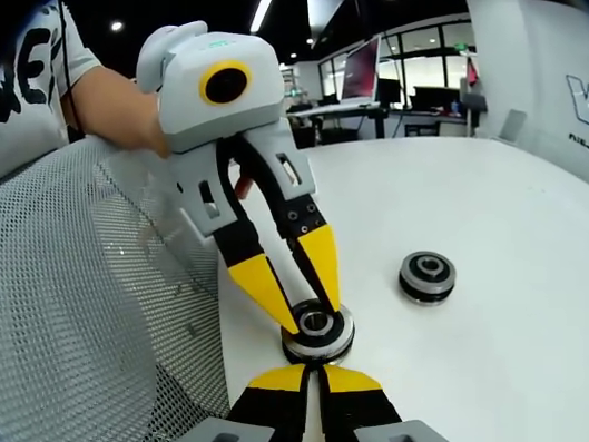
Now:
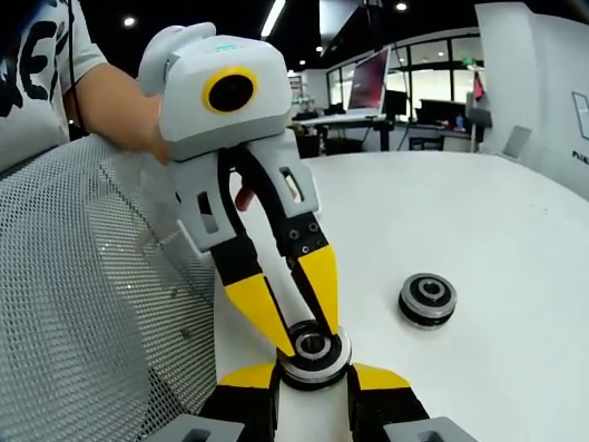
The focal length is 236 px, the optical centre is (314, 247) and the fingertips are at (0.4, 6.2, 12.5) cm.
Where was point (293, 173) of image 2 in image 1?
[289, 158]
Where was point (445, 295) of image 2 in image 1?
[444, 271]
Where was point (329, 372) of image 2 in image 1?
[332, 348]
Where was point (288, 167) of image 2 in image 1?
[285, 153]
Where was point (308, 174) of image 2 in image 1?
[305, 159]
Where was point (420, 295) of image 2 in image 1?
[419, 272]
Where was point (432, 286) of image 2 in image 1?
[431, 263]
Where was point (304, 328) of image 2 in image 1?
[307, 307]
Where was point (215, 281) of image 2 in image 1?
[218, 266]
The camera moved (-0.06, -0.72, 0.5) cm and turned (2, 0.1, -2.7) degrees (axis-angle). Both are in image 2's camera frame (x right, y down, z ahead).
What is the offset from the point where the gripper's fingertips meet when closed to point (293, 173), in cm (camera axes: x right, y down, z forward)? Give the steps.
Match in image 1: (289, 158)
Lens distortion: small
Corrected for the turn = (289, 158) rotated by (-2, -0.1, 2.7) degrees = (293, 166)
Parallax in y = 166 - 173 = -7 px, too small to triangulate
Depth ≈ 13.2 cm
Right of the camera ≈ -1.2 cm
Down from the camera ≈ -4.3 cm
Offset = (right, down, depth) - fingertips = (-1.2, -4.3, 13.2) - (0.4, 6.2, 12.5) = (-1.6, -10.5, 0.7) cm
Between the fingers? no
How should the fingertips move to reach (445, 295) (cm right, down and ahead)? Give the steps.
Match in image 1: (444, 271)
Lens distortion: too large to triangulate
Depth ≈ 14.2 cm
Right of the camera ≈ 9.1 cm
Down from the camera ≈ 3.3 cm
Offset = (right, down, depth) - fingertips = (9.1, 3.3, 14.2) - (0.4, 6.2, 12.5) = (8.7, -2.9, 1.7) cm
Between the fingers? no
